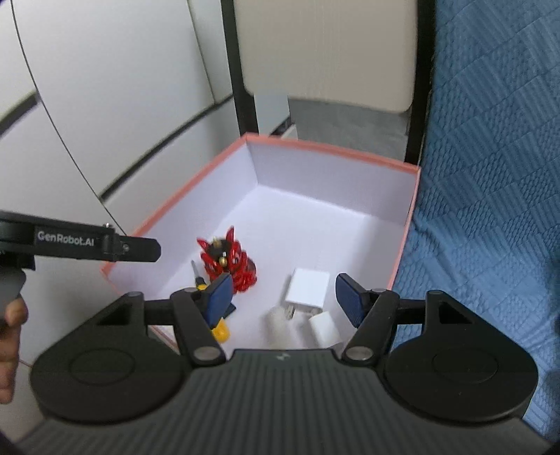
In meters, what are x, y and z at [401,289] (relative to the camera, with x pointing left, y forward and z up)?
(-0.167, 0.328, -0.115)

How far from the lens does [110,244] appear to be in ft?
0.530

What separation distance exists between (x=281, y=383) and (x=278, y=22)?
0.444 metres

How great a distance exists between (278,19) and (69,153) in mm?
414

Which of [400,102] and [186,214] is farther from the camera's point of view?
[186,214]

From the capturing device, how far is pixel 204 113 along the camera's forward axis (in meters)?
0.572

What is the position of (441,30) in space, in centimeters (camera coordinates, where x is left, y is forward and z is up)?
(-19.4, 21.7, 21.8)

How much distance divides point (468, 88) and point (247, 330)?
437 mm

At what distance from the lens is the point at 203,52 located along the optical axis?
497mm

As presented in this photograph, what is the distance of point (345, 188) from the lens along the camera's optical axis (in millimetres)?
425

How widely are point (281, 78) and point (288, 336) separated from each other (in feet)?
1.312

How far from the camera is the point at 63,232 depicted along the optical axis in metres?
0.127

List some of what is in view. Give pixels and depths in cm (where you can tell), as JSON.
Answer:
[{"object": "white charger", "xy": [308, 291], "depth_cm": 32.1}, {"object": "box", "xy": [406, 224]}]

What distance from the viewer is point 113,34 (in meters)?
0.306

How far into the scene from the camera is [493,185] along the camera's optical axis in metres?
0.298

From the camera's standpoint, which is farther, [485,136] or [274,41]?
[274,41]

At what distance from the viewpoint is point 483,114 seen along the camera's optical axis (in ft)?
0.826

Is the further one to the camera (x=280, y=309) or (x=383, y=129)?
(x=383, y=129)
